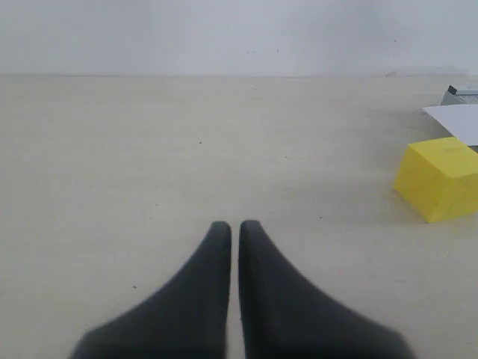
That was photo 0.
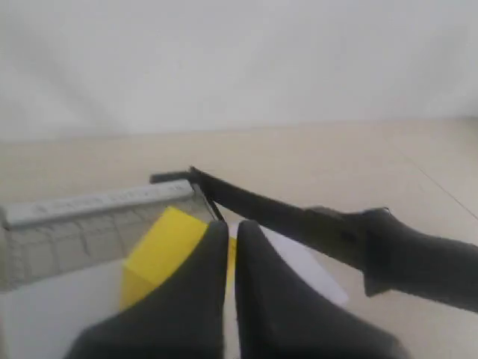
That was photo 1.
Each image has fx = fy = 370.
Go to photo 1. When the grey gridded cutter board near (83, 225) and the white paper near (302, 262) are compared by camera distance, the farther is the white paper.
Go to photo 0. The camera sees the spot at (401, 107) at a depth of 23.6 inches.
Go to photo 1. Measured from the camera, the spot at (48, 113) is 16.3 inches away.
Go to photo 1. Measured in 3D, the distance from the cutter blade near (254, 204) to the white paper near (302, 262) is 4.6 inches.
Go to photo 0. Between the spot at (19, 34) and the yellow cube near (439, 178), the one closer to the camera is the yellow cube near (439, 178).
